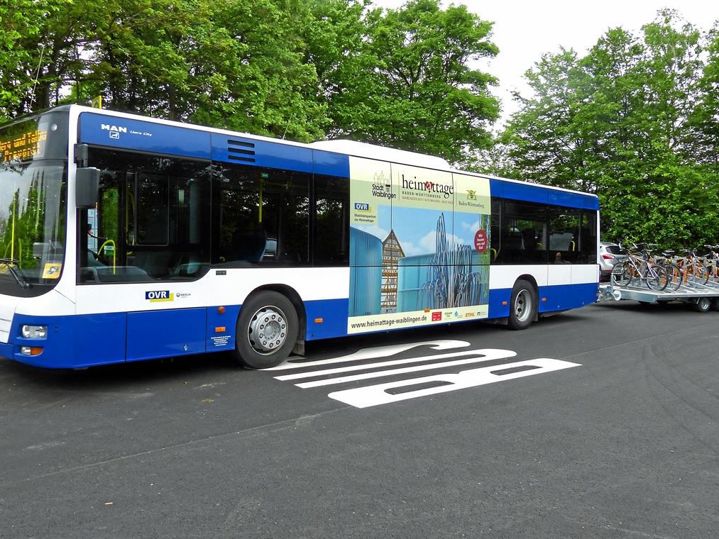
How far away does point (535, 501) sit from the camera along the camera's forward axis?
3657 millimetres

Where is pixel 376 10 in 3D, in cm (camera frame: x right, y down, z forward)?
(82, -1243, 2743)

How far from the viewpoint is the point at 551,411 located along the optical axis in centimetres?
580

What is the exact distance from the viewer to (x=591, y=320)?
13915 millimetres

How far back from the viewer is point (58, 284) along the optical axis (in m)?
5.75

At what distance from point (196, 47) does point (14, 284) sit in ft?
40.0

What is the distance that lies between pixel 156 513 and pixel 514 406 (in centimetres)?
383

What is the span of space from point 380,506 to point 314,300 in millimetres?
4651

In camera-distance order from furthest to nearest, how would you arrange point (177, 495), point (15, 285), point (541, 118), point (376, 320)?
point (541, 118) → point (376, 320) → point (15, 285) → point (177, 495)

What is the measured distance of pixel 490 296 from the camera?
1108 centimetres

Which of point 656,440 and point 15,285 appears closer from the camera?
point 656,440

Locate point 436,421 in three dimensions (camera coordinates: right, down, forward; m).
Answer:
(0.72, 1.44, 5.38)

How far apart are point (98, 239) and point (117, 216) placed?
0.33m

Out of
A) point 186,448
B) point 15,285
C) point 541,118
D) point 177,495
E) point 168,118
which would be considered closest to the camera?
point 177,495

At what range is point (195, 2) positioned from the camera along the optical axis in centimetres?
1503

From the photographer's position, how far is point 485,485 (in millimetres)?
3899

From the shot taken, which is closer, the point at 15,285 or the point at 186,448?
the point at 186,448

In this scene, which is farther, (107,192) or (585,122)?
(585,122)

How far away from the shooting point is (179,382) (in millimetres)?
6780

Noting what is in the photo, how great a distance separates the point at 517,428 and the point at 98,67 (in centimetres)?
1497

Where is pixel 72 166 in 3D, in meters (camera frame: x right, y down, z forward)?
(-2.91, -1.05, 5.83)

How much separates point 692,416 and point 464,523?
361 cm

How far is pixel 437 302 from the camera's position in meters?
9.90
